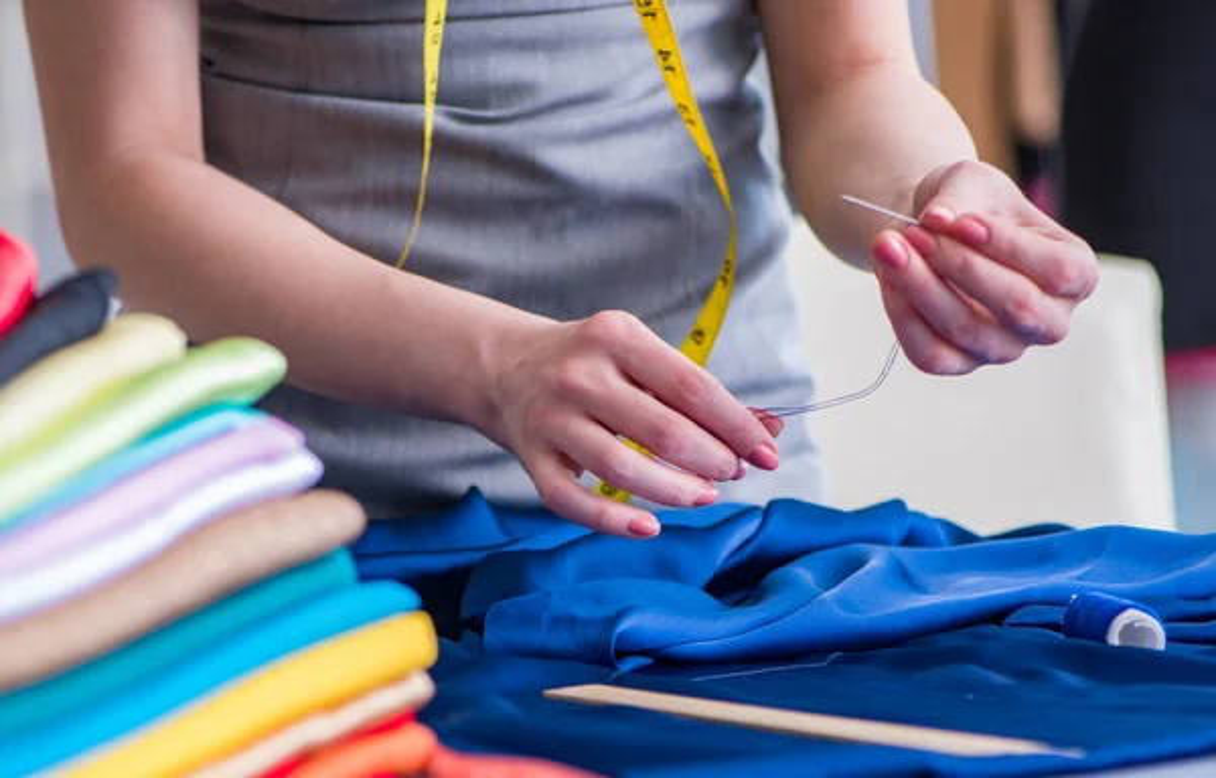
check: width of the spool of thread < 0.01m? Reply YES or NO.
NO

Need the wooden ruler's length. A rough figure will do.
0.3m

